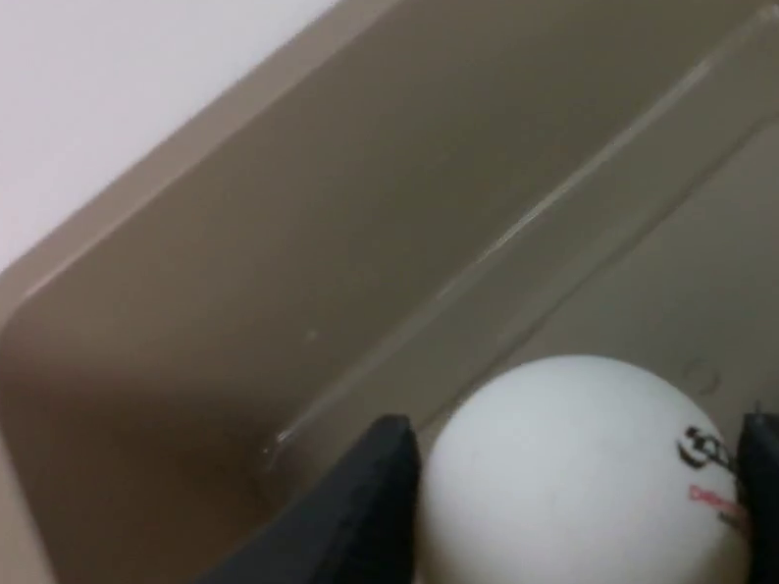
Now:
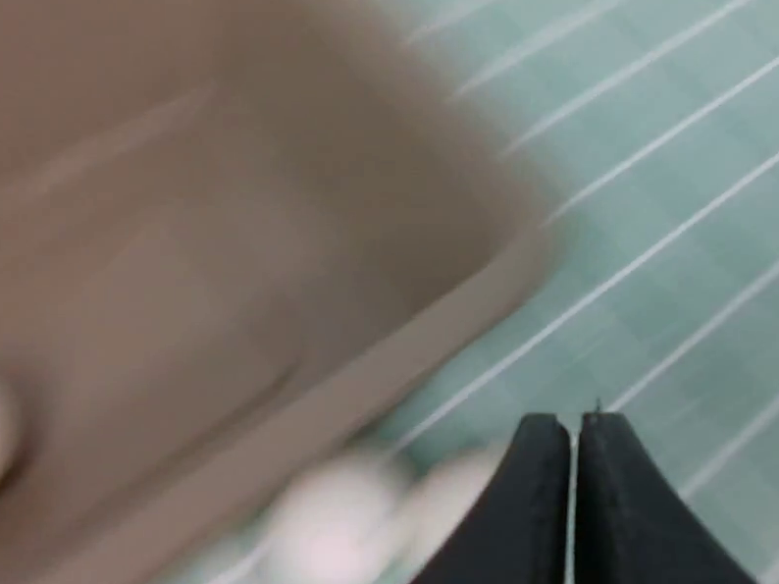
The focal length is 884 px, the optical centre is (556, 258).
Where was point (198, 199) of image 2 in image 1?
[772, 213]
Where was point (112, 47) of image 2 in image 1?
[651, 70]
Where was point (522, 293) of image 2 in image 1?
out of view
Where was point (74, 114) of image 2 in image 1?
[619, 150]
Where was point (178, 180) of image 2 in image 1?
[741, 197]
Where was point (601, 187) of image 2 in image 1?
out of view
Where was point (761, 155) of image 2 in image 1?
out of view
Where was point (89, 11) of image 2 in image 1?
[635, 36]
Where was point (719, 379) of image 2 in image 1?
out of view
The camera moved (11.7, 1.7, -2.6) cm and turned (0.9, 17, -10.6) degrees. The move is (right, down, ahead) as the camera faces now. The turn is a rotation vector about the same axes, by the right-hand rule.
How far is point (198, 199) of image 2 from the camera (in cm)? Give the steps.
Same point in image 1: (772, 213)
Lens distortion: small
With the camera's turn undone = (772, 213) rotated by (-0.9, -17, 10.6) degrees = (510, 243)
Disparity in x = 510 − 198 = 312 px
Pixels from centre = 510 − 556 = -46 px
Depth = (focal length × move right − pixels from centre × move ahead) ÷ disparity = (884 × 11.7 − (-46) × (-2.6)) ÷ 312 = (10342.8 − 119.6) ÷ 312 = 10223.2 ÷ 312 = 32.8 cm
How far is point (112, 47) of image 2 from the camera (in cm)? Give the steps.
Same point in image 1: (651, 70)
Lens distortion: small
With the camera's turn undone = (651, 70) rotated by (-0.9, -17, 10.6) degrees = (420, 80)
Disparity in x = 420 − 112 = 308 px
Pixels from centre = 420 − 556 = -136 px
Depth = (focal length × move right − pixels from centre × move ahead) ÷ disparity = (884 × 11.7 − (-136) × (-2.6)) ÷ 308 = (10342.8 − 353.6) ÷ 308 = 9989.2 ÷ 308 = 32.4 cm
